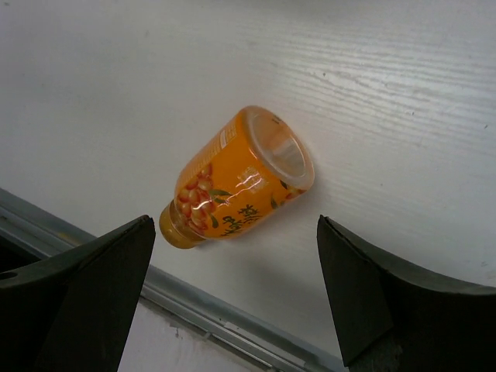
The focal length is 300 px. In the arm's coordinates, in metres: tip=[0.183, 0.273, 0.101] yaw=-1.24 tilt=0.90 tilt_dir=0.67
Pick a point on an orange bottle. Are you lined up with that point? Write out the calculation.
Orange bottle: pixel (253, 167)
Going straight down, the gripper lands at: (259, 216)
Offset right in the picture ≈ 0.003 m
Offset up in the picture ≈ 0.028 m
Picture right, in the arm's axes = (cos(yaw), sin(yaw)) = (cos(-1.24), sin(-1.24)) = (0.325, -0.946)
Picture up, in the arm's axes = (-sin(yaw), cos(yaw)) = (0.946, 0.325)
Move = offset right · picture right + offset up · picture up = 0.003 · (0.325, -0.946) + 0.028 · (0.946, 0.325) = (0.027, 0.006) m
Goal = tip + move = (0.183, 0.273) + (0.027, 0.006) = (0.210, 0.279) m
Length of the move = √(0.027² + 0.006²) = 0.028 m
Lined up (within 0.02 m)? 0.028 ≥ 0.02, so no
